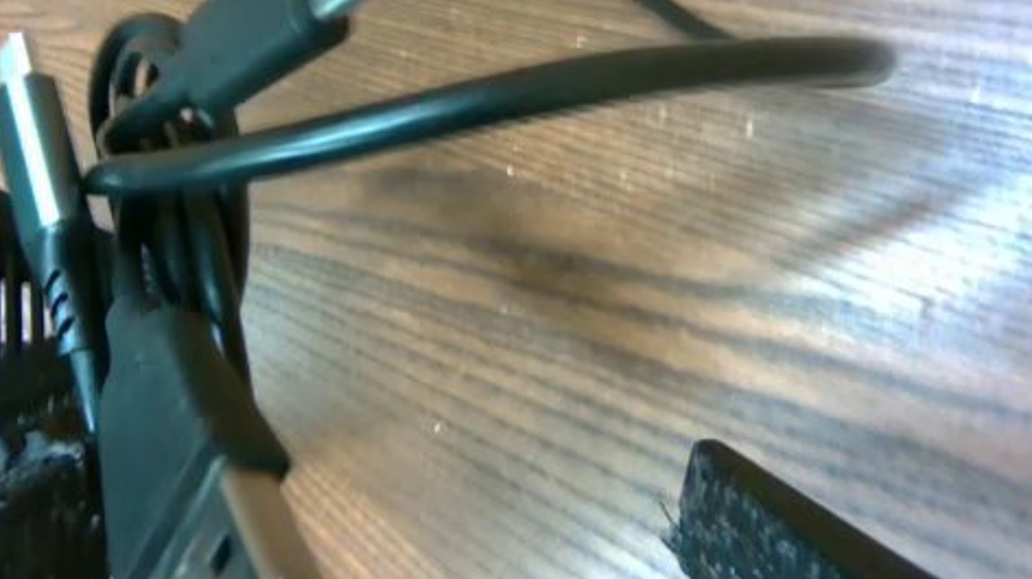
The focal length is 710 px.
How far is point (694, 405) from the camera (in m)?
0.170
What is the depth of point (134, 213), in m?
0.118
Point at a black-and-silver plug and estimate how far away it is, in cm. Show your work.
Location: (53, 217)
Endpoints: (21, 241), (91, 222)
Size in the image = sqrt((91 - 21)**2 + (241 - 222)**2) = 73 px
Real size ~ 1.2 cm
Depth = focal length * real size / size in the image = 710 * 1.2 / 73 = 11.7 cm
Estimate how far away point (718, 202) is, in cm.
17.0
